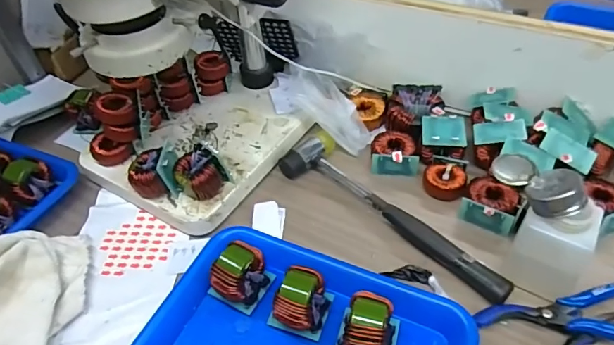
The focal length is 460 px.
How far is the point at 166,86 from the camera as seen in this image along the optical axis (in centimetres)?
54.0

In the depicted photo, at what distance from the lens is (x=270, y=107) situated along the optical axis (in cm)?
57.1

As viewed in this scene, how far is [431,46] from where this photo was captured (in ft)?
1.995

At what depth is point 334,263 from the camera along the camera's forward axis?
408 mm

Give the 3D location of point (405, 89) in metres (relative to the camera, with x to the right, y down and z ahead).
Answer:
(0.121, -0.101, 0.557)

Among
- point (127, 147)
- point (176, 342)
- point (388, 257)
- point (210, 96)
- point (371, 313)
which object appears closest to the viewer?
point (371, 313)

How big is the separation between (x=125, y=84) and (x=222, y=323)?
11.35 inches

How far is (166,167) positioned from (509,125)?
14.09 inches

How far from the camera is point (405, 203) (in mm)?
504

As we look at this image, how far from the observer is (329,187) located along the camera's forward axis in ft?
1.670

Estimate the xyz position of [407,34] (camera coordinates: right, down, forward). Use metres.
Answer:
(0.132, -0.182, 0.602)

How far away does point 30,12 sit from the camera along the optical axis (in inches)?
25.33

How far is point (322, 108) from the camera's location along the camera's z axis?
53.5cm

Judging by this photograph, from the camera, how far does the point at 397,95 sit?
55.5 centimetres

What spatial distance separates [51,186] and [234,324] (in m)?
0.279

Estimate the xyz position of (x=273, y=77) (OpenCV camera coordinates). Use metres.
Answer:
(-0.045, -0.128, 0.612)

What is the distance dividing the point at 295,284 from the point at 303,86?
270 millimetres

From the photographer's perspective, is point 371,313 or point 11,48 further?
point 11,48

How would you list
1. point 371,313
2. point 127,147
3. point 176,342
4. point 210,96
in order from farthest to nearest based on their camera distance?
1. point 210,96
2. point 127,147
3. point 176,342
4. point 371,313

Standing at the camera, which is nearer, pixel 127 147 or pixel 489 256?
pixel 489 256

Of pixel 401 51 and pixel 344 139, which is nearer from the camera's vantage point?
pixel 344 139

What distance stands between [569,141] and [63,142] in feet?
1.985

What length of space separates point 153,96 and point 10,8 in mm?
267
